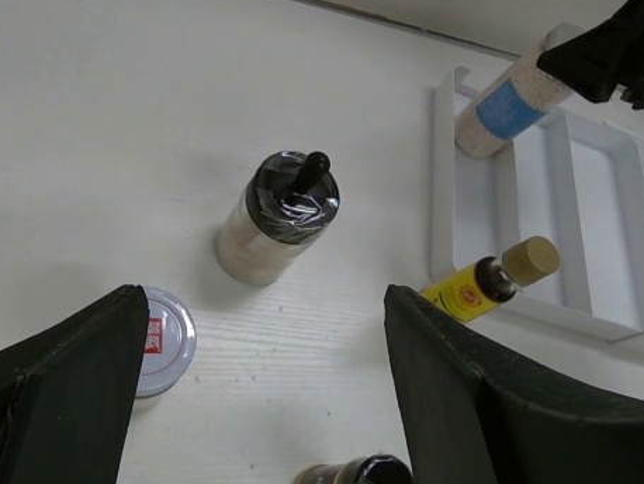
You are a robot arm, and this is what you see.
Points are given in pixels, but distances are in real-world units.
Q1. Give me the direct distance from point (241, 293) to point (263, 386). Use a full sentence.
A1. The direct distance between point (241, 293) and point (263, 386) works out to 75 mm.

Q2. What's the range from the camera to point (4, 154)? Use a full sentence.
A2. Seen from the camera, point (4, 154) lies at a depth of 407 mm.

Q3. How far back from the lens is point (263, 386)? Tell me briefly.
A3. Point (263, 386) sits 419 mm from the camera.

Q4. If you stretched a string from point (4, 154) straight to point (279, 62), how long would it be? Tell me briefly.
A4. The distance of point (4, 154) from point (279, 62) is about 278 mm.

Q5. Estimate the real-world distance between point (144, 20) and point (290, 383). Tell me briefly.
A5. Straight-line distance, point (144, 20) to point (290, 383): 364 mm.

